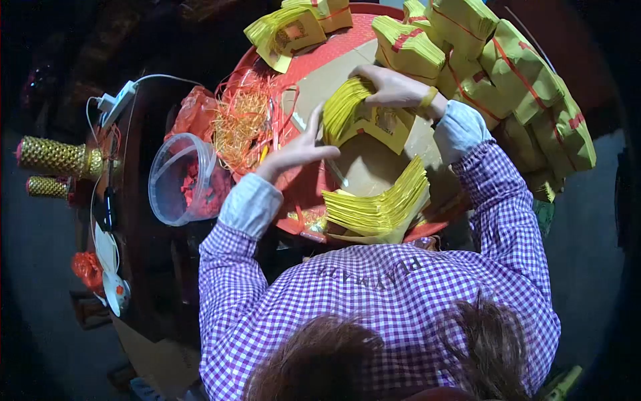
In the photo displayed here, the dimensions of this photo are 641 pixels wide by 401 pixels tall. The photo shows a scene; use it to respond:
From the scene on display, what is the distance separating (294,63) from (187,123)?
0.346m

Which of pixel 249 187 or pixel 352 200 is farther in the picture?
pixel 249 187

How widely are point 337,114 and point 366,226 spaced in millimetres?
188

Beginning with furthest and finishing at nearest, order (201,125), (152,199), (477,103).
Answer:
(201,125)
(152,199)
(477,103)

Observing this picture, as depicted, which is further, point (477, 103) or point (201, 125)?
point (201, 125)

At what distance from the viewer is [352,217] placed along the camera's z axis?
0.304 metres

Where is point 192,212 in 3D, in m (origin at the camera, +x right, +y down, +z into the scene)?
(-0.269, 0.027, 0.392)

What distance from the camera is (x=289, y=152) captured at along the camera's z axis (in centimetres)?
35.1

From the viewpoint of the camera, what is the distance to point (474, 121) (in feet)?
0.740

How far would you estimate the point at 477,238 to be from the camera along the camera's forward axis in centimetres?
26.0

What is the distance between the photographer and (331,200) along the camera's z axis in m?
0.316

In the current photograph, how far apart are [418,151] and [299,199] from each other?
0.289 m

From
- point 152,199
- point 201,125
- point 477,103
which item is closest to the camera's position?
point 477,103

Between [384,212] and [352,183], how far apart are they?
0.148 metres

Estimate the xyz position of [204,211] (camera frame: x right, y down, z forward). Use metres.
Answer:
(-0.318, 0.032, 0.528)

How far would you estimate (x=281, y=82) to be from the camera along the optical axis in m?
0.505

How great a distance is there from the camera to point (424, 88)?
244 mm

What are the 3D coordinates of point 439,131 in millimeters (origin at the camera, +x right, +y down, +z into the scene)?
(184, -103, 257)

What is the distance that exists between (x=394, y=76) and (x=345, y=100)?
97mm

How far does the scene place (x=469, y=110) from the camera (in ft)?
0.762

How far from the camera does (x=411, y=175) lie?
0.948ft

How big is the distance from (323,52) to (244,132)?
325 millimetres
